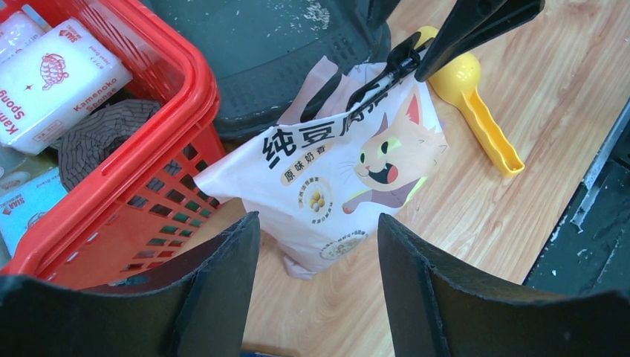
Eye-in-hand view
In this image, the depth of the spot at pixel (x=357, y=290) is roughly 14.5 inches.
The camera is separated from the spot at pixel (x=359, y=182) by 11.5 inches.
From the camera's viewpoint, the farther of the spot at pixel (x=132, y=286) and the spot at pixel (x=414, y=125) is the spot at pixel (x=414, y=125).
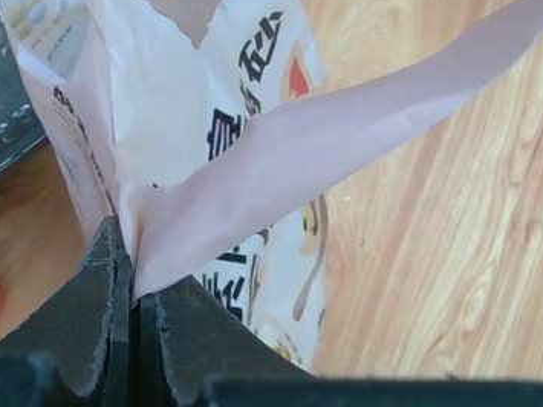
In this image, the depth of the spot at pixel (x=120, y=309) is roughly 3.6 inches.
The camera is separated from the spot at pixel (x=107, y=245) by 4.8 inches.
